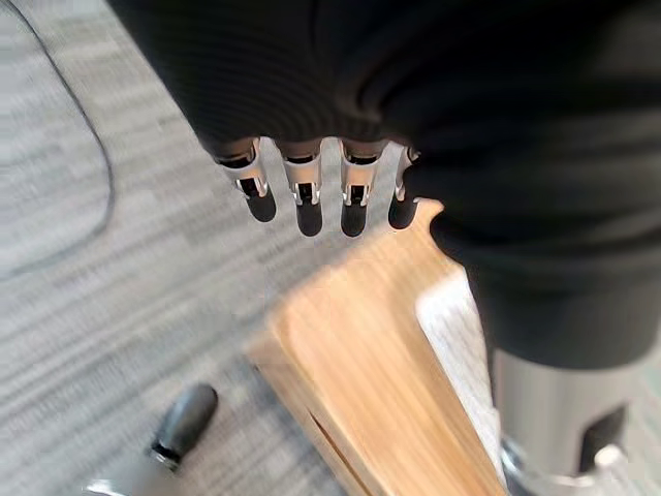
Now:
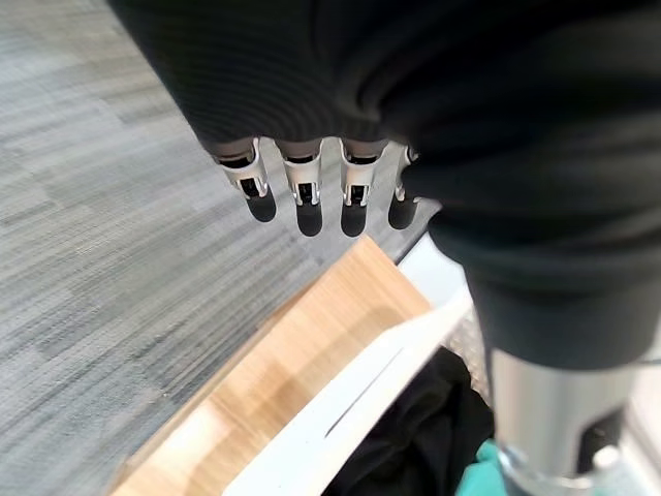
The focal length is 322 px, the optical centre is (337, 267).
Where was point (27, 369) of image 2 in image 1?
[179, 229]
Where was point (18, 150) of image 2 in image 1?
hidden
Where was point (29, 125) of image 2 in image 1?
hidden
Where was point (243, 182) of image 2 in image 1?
on the gripper
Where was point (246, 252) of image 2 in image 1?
hidden
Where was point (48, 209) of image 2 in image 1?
hidden
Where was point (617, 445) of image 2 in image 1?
on the gripper
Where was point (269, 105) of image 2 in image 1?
on the gripper
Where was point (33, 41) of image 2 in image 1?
out of view
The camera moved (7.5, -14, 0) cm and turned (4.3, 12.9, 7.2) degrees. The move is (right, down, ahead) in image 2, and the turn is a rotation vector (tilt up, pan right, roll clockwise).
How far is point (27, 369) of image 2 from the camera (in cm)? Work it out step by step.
In image 1: (179, 229)
Lens distortion: small
Without the rotation = (179, 229) rotated by (-4.3, -12.9, -7.2) degrees = (74, 277)
Shift in y = 277 - 369 = -92 px
Pixels from centre = 277 - 267 = 10 px
Depth = (focal length · move down - pixels from centre · move ahead) / shift = (322 · (-14) - 10 · 0) / (-92) = (-4508 - 0) / (-92) = -4508 / (-92) = 49.0 cm
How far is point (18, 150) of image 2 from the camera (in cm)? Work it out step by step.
In image 1: hidden, so can't triangulate
Estimated depth ≈ 59.3 cm
